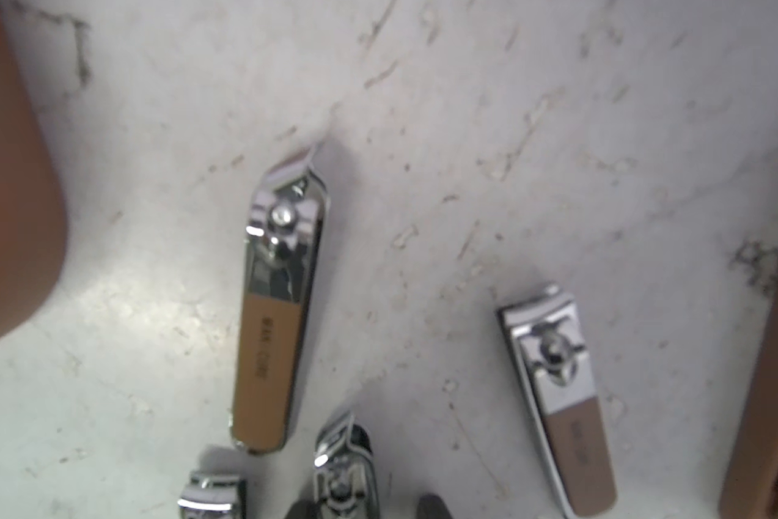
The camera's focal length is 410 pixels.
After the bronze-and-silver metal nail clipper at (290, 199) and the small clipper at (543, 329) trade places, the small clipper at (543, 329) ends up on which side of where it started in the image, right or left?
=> left
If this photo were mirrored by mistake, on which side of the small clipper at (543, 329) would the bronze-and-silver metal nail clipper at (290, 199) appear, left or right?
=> right
